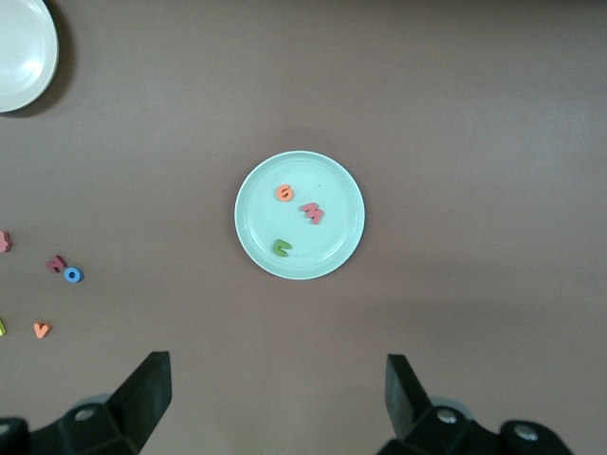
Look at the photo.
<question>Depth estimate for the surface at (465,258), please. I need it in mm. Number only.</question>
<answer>599</answer>
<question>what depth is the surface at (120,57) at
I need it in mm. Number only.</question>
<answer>544</answer>
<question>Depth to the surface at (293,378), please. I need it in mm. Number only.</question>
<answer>631</answer>
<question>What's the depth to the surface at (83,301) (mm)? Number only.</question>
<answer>606</answer>
